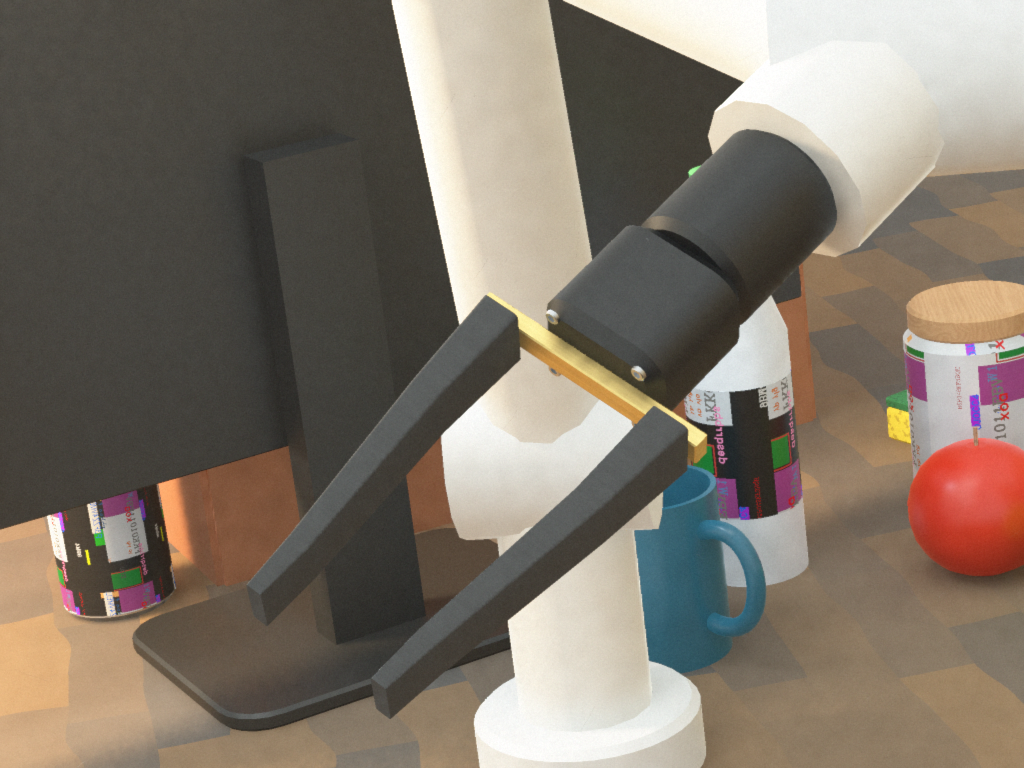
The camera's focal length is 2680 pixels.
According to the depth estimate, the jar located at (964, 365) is 150 cm from the camera.
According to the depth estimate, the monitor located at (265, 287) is 141 cm from the camera.
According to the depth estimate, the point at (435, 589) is 151 cm from the camera.
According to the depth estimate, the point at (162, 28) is 135 cm from the camera.
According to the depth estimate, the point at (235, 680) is 142 cm from the camera.
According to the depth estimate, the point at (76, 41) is 133 cm from the camera.
